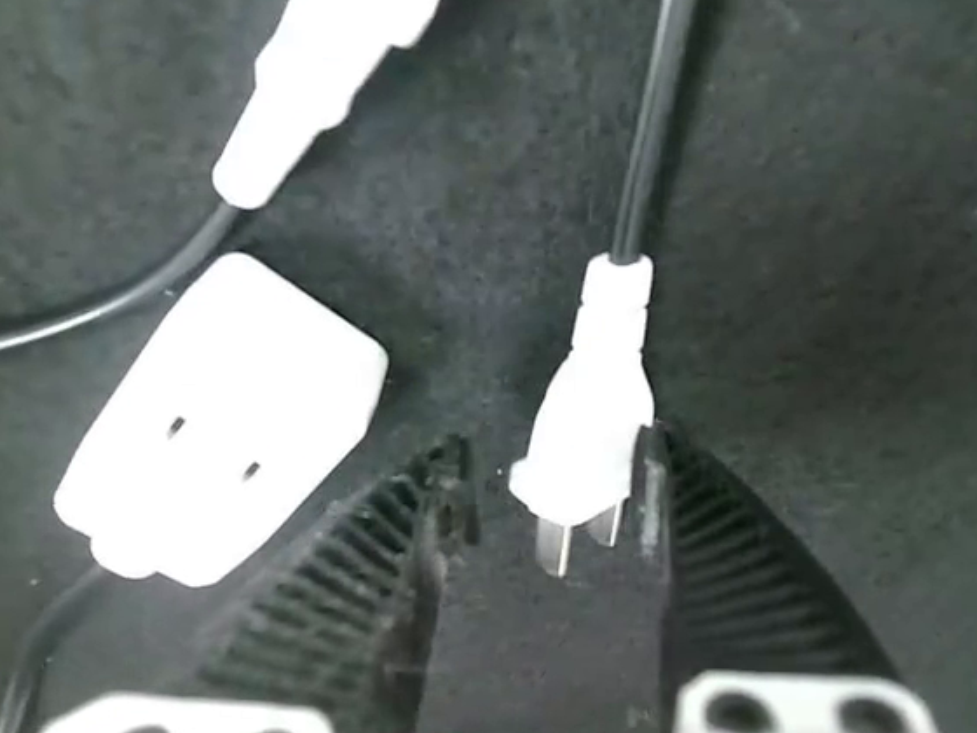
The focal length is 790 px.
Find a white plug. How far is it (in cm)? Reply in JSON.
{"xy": [253, 386], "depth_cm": 10.6}
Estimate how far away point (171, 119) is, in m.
0.10
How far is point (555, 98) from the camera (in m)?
0.10
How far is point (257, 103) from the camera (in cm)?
9.1
